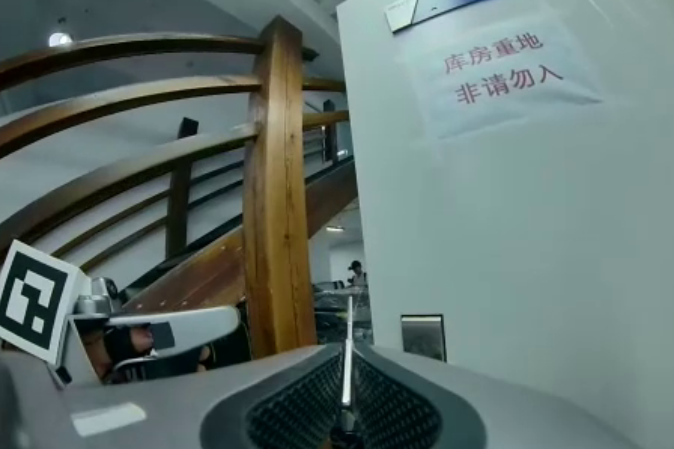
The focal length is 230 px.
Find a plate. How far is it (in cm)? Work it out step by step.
Location: (422, 336)
Edges: (402, 339), (445, 337)
Apparent size = sqrt((445 - 402)^2 + (339 - 337)^2) = 43 px
Real size: about 7.0 cm
Depth = focal length * real size / apparent size = 230 * 7.0 / 43 = 37.4 cm
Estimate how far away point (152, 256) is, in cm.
135.4
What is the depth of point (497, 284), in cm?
30.4
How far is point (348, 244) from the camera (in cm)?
253.5
